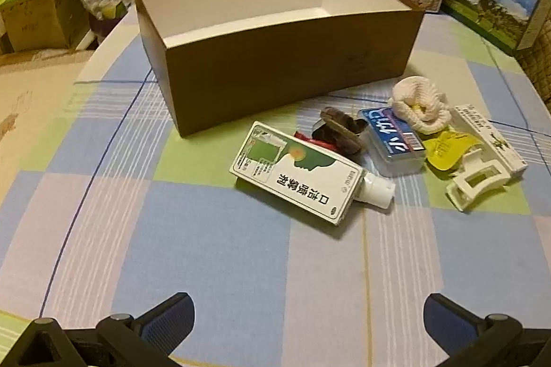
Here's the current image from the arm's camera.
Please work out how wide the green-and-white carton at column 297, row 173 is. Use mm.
Around 58 mm across.

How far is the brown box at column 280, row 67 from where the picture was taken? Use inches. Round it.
The depth is 15 in.

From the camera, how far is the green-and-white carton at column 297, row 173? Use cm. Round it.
I'd estimate 31 cm.

